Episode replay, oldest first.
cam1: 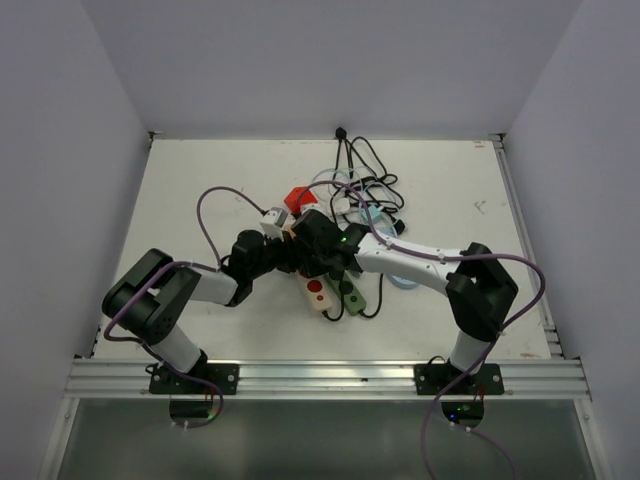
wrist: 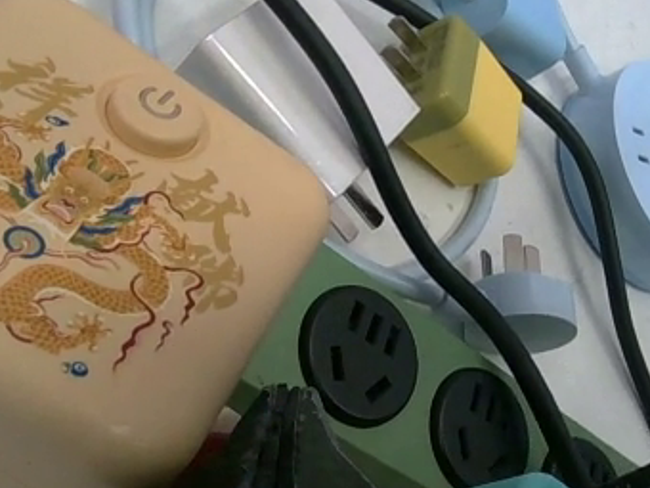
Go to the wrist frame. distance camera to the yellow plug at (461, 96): 0.241 meters
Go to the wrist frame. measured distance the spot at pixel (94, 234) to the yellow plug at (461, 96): 0.180 meters
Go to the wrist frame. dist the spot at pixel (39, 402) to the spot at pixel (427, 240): 0.158 meters
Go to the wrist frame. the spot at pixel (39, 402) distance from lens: 0.076 meters
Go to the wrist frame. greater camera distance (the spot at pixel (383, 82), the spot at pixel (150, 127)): the spot at pixel (383, 82)
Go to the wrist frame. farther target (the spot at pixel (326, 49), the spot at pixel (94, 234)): the spot at pixel (326, 49)
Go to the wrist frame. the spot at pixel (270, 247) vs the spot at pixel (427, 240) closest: the spot at pixel (270, 247)
